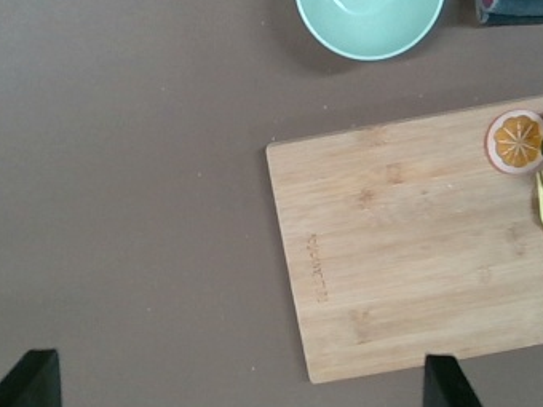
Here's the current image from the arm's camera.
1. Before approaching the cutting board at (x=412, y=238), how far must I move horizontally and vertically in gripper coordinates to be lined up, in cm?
right 12.9 cm / down 7.3 cm
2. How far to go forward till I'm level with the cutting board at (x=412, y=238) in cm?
39.7 cm
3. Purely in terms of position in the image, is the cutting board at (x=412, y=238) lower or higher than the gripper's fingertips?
higher
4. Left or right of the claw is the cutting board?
right
